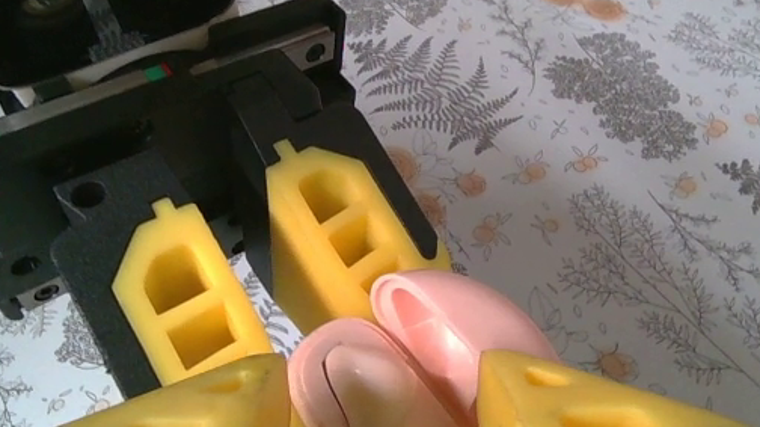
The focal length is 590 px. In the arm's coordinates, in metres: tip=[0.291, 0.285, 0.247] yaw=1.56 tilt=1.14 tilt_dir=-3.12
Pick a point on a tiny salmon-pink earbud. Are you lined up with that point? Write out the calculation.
Tiny salmon-pink earbud: at (370, 380)
Where the gripper would land if it went straight down: (386, 391)
Offset right in the image: about -0.003 m
Offset up in the image: about 0.002 m
Image right, in the arm's axes = (cos(yaw), sin(yaw)) = (cos(1.56), sin(1.56)) = (0.011, 1.000)
Image up, in the arm's axes = (-sin(yaw), cos(yaw)) = (-1.000, 0.011)
Move = offset right * image right + offset up * image up = -0.003 * (0.011, 1.000) + 0.002 * (-1.000, 0.011) = (-0.002, -0.003) m
New position = tip + move = (0.291, 0.285) + (-0.002, -0.003) = (0.289, 0.282) m
Length of the move = sqrt((-0.002)^2 + (-0.003)^2) = 0.004 m
Lined up (within 0.02 m)? 0.004 < 0.02, so yes
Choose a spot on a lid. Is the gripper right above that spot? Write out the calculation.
Lid: at (448, 317)
Where the gripper would land if it went straight down: (386, 391)
Offset right in the image: about 0.011 m
Offset up in the image: about 0.009 m
Image right, in the arm's axes = (cos(yaw), sin(yaw)) = (cos(1.56), sin(1.56)) = (0.011, 1.000)
Image up, in the arm's axes = (-sin(yaw), cos(yaw)) = (-1.000, 0.011)
Move = offset right * image right + offset up * image up = 0.011 * (0.011, 1.000) + 0.009 * (-1.000, 0.011) = (-0.009, 0.011) m
New position = tip + move = (0.291, 0.285) + (-0.009, 0.011) = (0.282, 0.296) m
Length of the move = sqrt((-0.009)^2 + 0.011^2) = 0.014 m
Lined up (within 0.02 m)? 0.014 < 0.02, so yes
